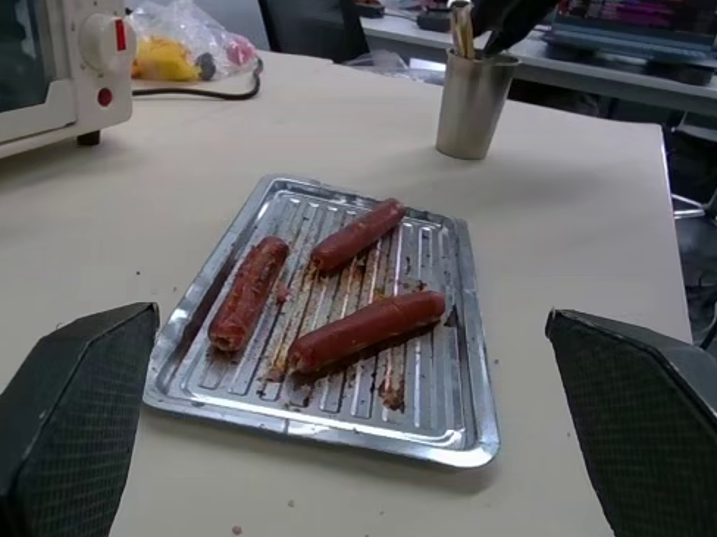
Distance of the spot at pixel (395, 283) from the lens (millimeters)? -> 320 millimeters.
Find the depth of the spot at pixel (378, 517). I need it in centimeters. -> 19.1 centimeters.
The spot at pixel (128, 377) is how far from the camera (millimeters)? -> Its depth is about 85 millimeters.
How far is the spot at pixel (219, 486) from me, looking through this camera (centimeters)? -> The camera is 18.9 centimeters from the spot at pixel (219, 486).
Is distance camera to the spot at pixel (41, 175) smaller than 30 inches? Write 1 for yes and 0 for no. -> 1
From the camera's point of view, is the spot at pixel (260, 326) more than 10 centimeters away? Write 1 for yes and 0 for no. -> 1
